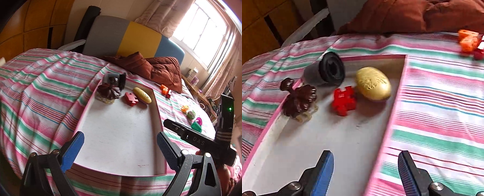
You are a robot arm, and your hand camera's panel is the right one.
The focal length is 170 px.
The estimated distance from the brown quilt near (450, 3) to the dark brown flower-shaped lid near (300, 101) is 366 mm.
As for the point at (301, 131) and the brown quilt near (450, 3), the farther away is the brown quilt near (450, 3).
The range from the camera to the dark brown flower-shaped lid near (300, 101) is 231 mm.
The camera depth at the black-and-grey cylinder near (326, 70) is 259 mm.
The actual distance between the black-and-grey cylinder near (326, 70) and the point at (433, 37) is close to 236 mm.
Looking through the camera, the point at (433, 37) is about 319 mm away.
Comparing the point at (342, 72) and the point at (418, 195), the more distant object is the point at (342, 72).
The point at (366, 140) is at a depth of 193 mm.
